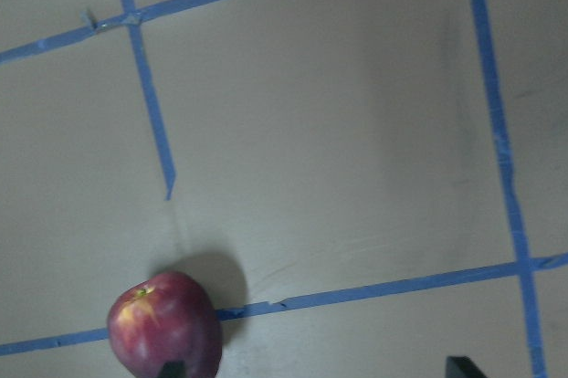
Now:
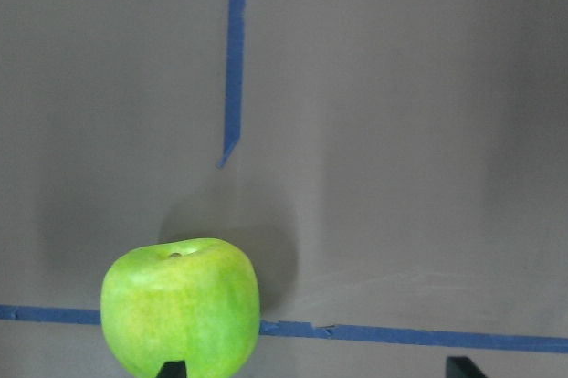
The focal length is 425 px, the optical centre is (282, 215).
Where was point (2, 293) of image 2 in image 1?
[45, 331]
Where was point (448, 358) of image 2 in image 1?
on the gripper
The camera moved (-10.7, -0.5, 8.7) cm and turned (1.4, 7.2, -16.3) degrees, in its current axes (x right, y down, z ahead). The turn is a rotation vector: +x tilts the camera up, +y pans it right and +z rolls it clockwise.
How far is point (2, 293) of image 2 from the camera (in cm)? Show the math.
In image 1: (45, 331)
Lens distortion: small
Without the rotation = (45, 331) rotated by (-1.4, -7.2, 16.3) degrees = (-59, 267)
Parallax in x = -59 - 2 = -61 px
Pixels from centre = -59 - 282 = -341 px
Depth = (focal length * move right - pixels from centre * move ahead) / parallax = (425 * (-10.7) - (-341) * 8.7) / (-61) = (-4547.5 - (-2966.7)) / (-61) = -1580.8 / (-61) = 25.9 cm
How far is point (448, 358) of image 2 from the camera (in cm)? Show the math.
In image 1: it moves with the camera, so can't triangulate
Estimated depth ~ 14.3 cm
